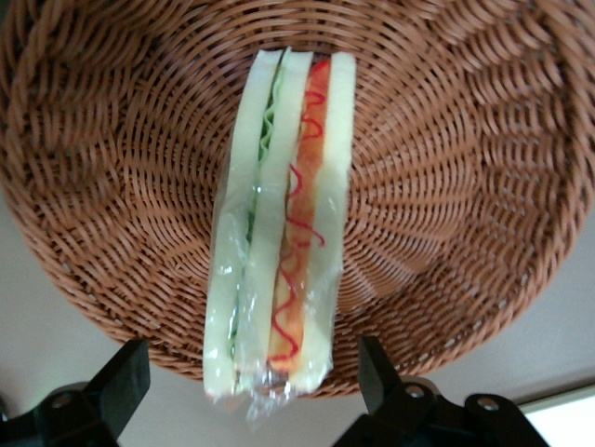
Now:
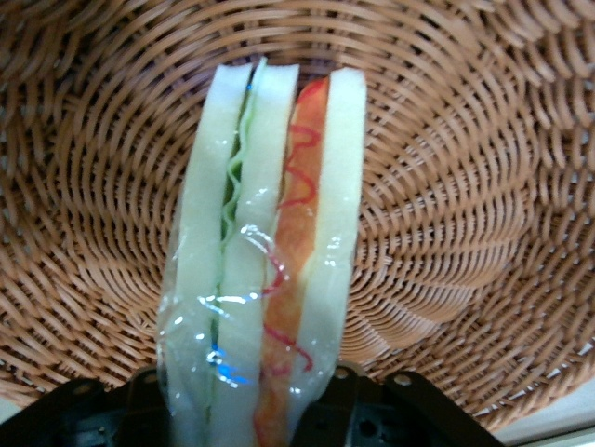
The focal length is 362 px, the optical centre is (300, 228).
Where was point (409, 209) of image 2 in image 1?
[382, 165]
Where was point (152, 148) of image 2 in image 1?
[193, 118]
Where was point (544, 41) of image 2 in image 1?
[468, 40]
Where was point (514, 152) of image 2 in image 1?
[460, 123]
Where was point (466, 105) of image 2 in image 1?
[419, 86]
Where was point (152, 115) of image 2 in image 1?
[196, 93]
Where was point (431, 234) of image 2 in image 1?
[400, 187]
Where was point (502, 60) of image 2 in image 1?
[444, 54]
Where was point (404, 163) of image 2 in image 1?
[376, 129]
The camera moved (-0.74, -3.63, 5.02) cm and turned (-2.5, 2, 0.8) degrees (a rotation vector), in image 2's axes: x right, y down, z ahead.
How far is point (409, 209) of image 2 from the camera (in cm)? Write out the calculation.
In image 1: (382, 165)
Lens distortion: small
Without the rotation = (382, 165) rotated by (2.5, -2, -0.8) degrees = (368, 148)
Parallax in y = 148 - 209 = -61 px
Pixels from centre = 148 - 228 = -80 px
Depth = (focal length * move down - pixels from centre * move ahead) / parallax = (362 * (-3.63) - (-80) * 5.02) / (-61) = (-1314.06 - (-401.6)) / (-61) = -912.46 / (-61) = 15.0 cm
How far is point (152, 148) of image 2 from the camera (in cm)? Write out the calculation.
In image 1: (193, 118)
Lens distortion: small
Without the rotation = (193, 118) rotated by (2.5, -2, -0.8) degrees = (176, 101)
Parallax in y = 101 - 148 = -47 px
Pixels from centre = 101 - 228 = -127 px
Depth = (focal length * move down - pixels from centre * move ahead) / parallax = (362 * (-3.63) - (-127) * 5.02) / (-47) = (-1314.06 - (-637.54)) / (-47) = -676.52 / (-47) = 14.4 cm
